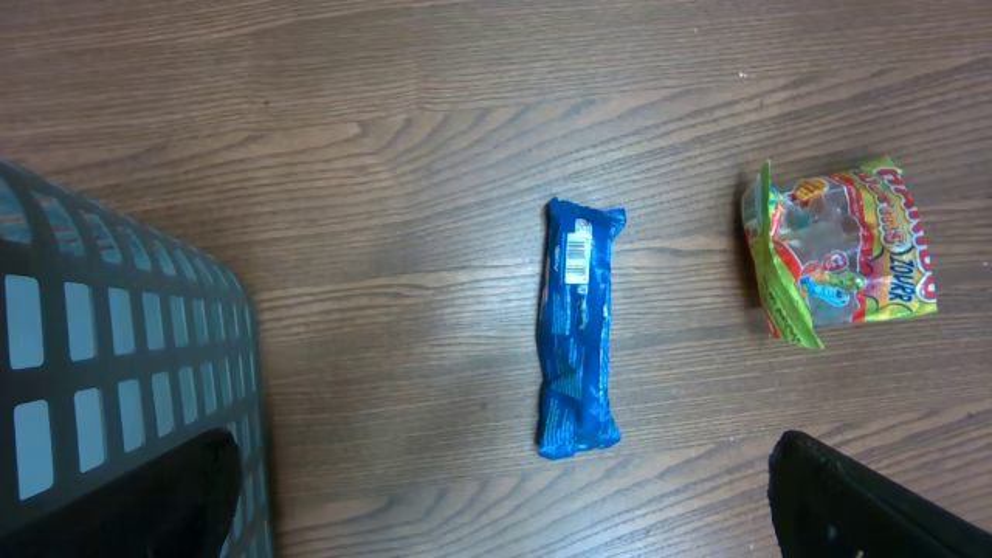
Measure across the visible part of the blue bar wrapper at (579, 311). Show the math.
Physical size: about 18.1 cm
Edge pixels: (576, 451), (583, 206)
Apparent size = sqrt((583 - 576)^2 + (451 - 206)^2) = 245 px
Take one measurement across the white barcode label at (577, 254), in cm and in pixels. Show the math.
Physical size: about 3.8 cm
Edge pixels: (575, 282), (579, 231)
Apparent size = sqrt((579 - 575)^2 + (282 - 231)^2) = 51 px
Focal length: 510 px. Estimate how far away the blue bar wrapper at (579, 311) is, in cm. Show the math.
Depth = focal length * physical size / apparent size = 510 * 18.1 / 245 = 37.7 cm
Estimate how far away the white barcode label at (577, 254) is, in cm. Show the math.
Depth = focal length * physical size / apparent size = 510 * 3.8 / 51 = 38.0 cm
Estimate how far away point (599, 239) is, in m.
0.369
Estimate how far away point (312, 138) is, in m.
0.390
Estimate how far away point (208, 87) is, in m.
0.388
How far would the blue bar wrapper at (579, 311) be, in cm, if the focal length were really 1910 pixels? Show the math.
Depth = focal length * physical size / apparent size = 1910 * 18.1 / 245 = 141.1 cm
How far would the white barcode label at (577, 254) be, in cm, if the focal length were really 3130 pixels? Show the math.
Depth = focal length * physical size / apparent size = 3130 * 3.8 / 51 = 233.2 cm
